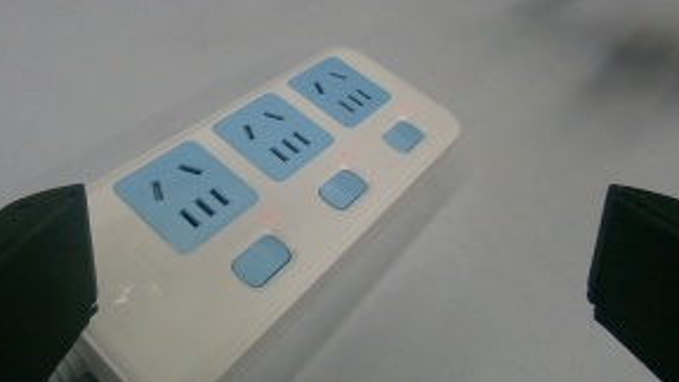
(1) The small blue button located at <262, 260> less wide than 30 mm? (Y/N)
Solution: Y
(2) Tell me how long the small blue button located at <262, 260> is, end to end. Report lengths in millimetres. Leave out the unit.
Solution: 17
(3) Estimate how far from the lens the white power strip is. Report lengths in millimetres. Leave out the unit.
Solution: 166
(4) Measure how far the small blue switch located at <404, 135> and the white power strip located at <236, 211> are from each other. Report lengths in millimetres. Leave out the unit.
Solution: 79
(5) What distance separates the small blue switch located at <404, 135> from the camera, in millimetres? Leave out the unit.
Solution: 206
